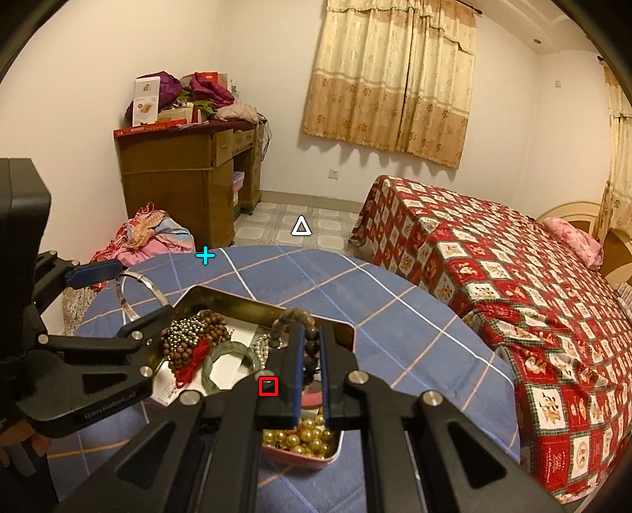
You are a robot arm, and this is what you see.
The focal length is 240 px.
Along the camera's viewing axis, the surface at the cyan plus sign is 39.1 cm out.
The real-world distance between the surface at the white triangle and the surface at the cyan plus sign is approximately 160.1 cm.
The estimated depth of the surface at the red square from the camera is 7.4 cm.
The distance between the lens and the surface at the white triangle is 195.3 cm.
